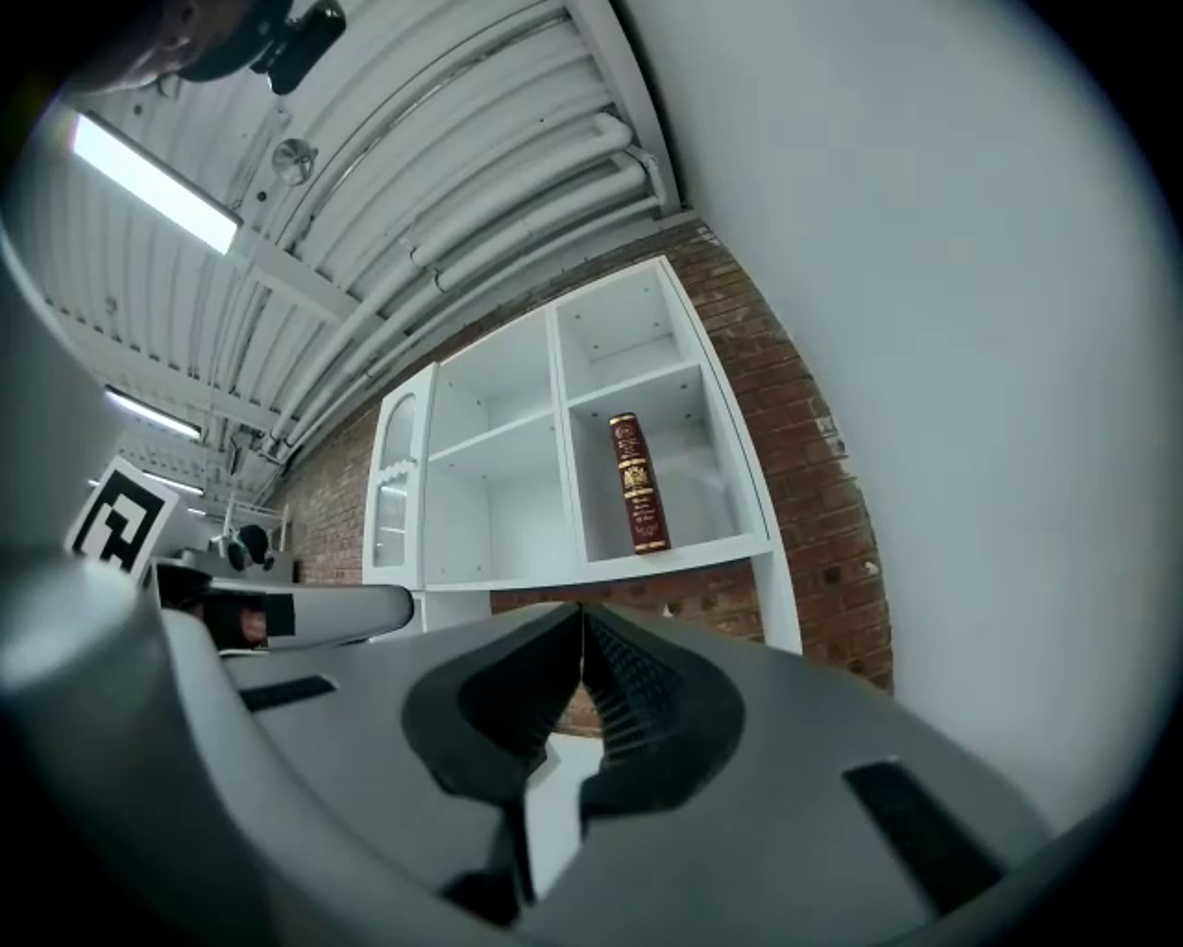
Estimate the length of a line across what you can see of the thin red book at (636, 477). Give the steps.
Actual span ≈ 21.6 cm
Edge pixels: (622, 416), (653, 551)
Apparent span = √((653 − 622)² + (551 − 416)²) = 139 px
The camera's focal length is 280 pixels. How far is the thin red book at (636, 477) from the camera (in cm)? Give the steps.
Depth = focal length × actual span ÷ apparent span = 280 × 21.6 ÷ 139 = 43.5 cm
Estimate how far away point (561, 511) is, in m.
0.749
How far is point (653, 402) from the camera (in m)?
0.550
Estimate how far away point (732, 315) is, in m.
0.771
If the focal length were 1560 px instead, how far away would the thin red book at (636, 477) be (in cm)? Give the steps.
Depth = focal length × actual span ÷ apparent span = 1560 × 21.6 ÷ 139 = 242.4 cm
